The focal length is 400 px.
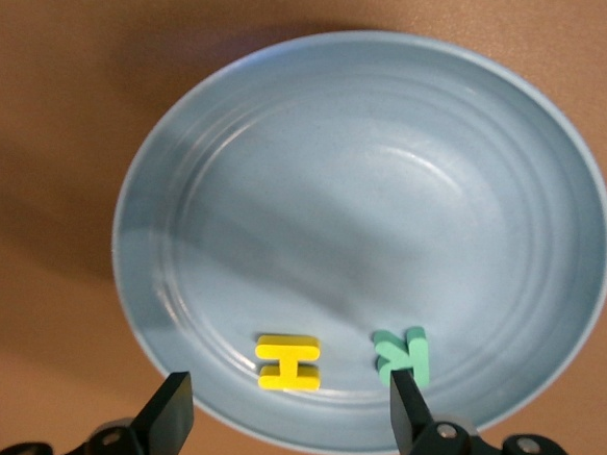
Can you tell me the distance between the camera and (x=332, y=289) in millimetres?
182

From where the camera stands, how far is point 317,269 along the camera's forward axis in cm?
17.8

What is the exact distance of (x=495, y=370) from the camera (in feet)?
0.604

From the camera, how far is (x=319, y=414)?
20.7 cm

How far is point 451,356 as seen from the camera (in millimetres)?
190

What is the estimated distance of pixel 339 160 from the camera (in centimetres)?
15.6

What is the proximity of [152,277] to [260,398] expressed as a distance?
84 mm

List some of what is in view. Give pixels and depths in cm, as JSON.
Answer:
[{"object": "round light-blue plate", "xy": [524, 140], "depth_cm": 13.8}]

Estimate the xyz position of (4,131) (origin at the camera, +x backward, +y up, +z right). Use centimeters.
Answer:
(-16.8, 3.9, -12.2)

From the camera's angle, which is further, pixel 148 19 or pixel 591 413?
pixel 591 413

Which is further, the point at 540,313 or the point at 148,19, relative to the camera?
the point at 540,313

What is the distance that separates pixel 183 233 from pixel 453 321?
0.418 feet

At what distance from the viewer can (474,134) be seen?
0.144m

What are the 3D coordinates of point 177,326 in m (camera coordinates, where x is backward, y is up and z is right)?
(-0.189, -0.046, -0.059)

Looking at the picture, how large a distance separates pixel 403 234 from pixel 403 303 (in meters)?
0.035

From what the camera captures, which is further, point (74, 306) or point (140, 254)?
point (74, 306)

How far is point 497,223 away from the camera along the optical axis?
0.525 ft

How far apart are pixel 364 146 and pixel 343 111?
15 mm
